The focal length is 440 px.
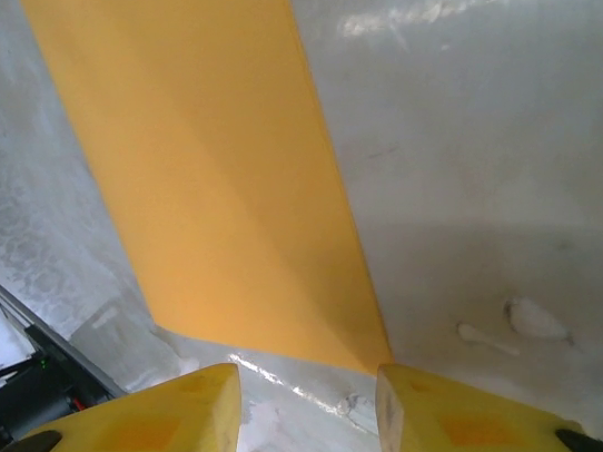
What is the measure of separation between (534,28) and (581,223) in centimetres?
2.4

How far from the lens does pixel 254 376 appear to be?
14.4cm

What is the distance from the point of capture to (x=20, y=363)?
42.1cm

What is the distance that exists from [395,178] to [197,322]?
0.353 ft

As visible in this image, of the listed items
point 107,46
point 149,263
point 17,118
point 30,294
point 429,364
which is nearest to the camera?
point 429,364

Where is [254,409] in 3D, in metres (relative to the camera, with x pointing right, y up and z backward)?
(-0.017, -0.065, -0.156)

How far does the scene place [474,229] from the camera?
0.07 m

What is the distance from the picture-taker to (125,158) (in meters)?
0.14

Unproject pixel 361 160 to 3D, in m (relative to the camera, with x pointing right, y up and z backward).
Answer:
(0.010, 0.011, -0.074)

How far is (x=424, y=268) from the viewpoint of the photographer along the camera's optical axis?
75 millimetres

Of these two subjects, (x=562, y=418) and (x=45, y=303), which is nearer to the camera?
(x=562, y=418)

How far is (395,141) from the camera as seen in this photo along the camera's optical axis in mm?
67

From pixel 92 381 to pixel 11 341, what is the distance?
0.43 meters

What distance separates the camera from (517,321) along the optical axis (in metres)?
0.07

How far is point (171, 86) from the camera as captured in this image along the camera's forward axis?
0.10m

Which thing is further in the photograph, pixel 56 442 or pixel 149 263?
pixel 149 263

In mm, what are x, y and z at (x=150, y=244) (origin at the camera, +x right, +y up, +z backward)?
(-52, -6, -153)

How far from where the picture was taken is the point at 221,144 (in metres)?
0.10

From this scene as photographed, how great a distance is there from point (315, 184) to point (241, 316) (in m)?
0.06

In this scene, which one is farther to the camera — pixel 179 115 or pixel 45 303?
pixel 45 303

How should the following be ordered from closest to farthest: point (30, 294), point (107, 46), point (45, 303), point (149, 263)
point (107, 46)
point (149, 263)
point (45, 303)
point (30, 294)
